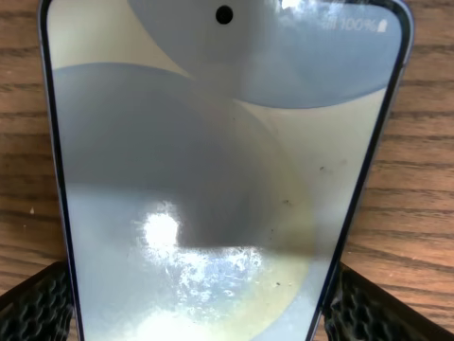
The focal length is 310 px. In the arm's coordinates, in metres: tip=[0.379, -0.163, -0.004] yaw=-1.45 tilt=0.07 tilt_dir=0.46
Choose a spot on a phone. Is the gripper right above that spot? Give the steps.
Phone: pixel (219, 96)
Where the gripper would land: (184, 280)
Gap right in the image ≈ 0.008 m
Gap up in the image ≈ 0.057 m
Image right, in the arm's axes = (cos(yaw), sin(yaw)) = (cos(-1.45), sin(-1.45)) = (0.121, -0.993)
Image up, in the arm's axes = (-sin(yaw), cos(yaw)) = (0.993, 0.121)
Move = gap right × image right + gap up × image up = 0.008 × (0.121, -0.993) + 0.057 × (0.993, 0.121) = (0.058, -0.001) m
Goal = tip + move = (0.379, -0.163) + (0.058, -0.001) = (0.437, -0.164) m
Length of the move = √(0.058² + (-0.001)²) = 0.058 m
Lined up (within 0.02 m)? 0.058 ≥ 0.02, so no
